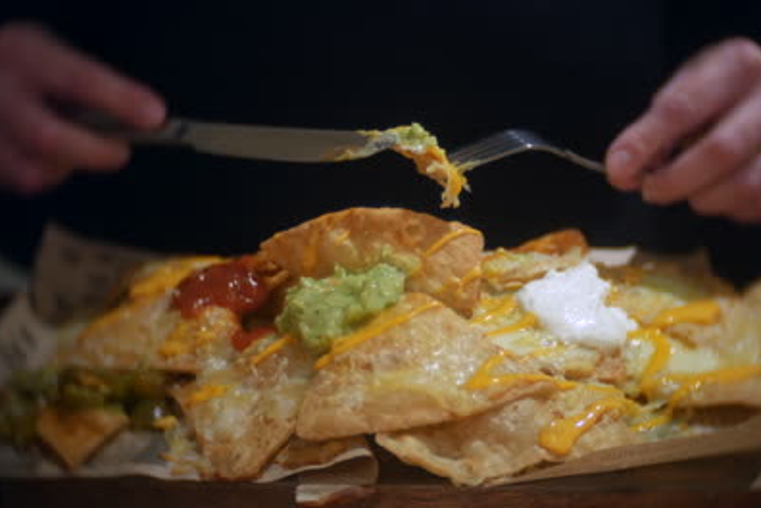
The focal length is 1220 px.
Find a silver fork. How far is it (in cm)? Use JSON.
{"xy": [512, 149], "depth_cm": 57.0}
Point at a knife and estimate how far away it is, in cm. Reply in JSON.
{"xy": [246, 139], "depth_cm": 53.9}
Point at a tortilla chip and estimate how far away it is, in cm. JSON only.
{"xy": [408, 376], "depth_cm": 55.5}
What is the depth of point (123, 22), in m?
0.593
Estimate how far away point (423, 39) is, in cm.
62.5
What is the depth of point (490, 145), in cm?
56.2
